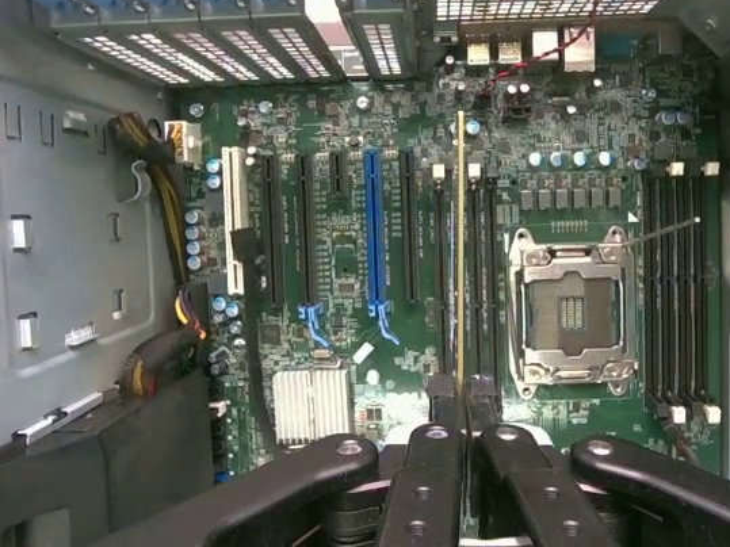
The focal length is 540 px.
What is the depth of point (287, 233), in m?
0.322
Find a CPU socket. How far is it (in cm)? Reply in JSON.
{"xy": [570, 290], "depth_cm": 31.8}
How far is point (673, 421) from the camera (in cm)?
30.6
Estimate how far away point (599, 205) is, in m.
0.312
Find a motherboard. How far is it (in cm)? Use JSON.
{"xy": [512, 229], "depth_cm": 32.0}
